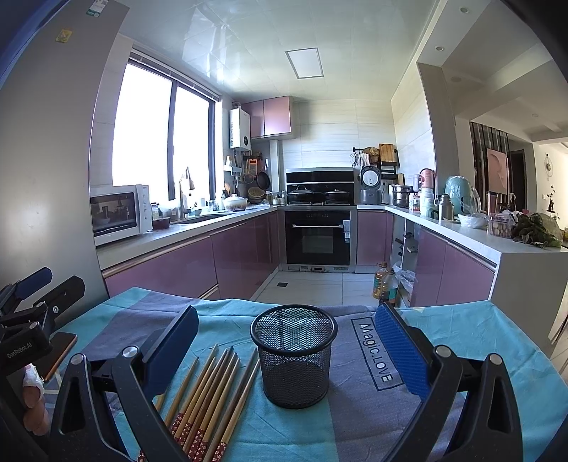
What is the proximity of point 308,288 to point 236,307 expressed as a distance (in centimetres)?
174.0

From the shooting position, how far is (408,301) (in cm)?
134.9

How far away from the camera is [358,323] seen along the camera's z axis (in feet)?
1.076

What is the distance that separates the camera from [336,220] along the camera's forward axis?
2.252 meters

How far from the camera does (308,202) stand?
2.435 meters

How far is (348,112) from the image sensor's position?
2351 mm

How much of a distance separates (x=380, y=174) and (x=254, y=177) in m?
1.557

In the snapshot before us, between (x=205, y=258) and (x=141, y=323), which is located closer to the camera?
(x=141, y=323)

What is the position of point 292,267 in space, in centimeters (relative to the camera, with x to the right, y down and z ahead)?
(7.6, 25.3, 251.7)

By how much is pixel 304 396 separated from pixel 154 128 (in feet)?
6.239

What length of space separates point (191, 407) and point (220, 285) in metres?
1.162

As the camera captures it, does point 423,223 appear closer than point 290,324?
No

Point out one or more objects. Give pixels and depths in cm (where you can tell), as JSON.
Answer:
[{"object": "oven", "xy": [318, 238], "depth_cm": 236.2}, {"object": "black mesh cup", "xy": [294, 359]}]

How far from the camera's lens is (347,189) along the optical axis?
247.7 centimetres

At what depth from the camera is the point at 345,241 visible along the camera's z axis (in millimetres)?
2285

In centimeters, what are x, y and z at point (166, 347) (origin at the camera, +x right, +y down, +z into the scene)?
(-4.6, 4.0, 6.9)

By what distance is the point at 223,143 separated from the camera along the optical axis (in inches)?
84.64

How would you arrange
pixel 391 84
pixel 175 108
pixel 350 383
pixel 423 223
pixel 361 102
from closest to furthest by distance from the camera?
1. pixel 350 383
2. pixel 423 223
3. pixel 175 108
4. pixel 391 84
5. pixel 361 102
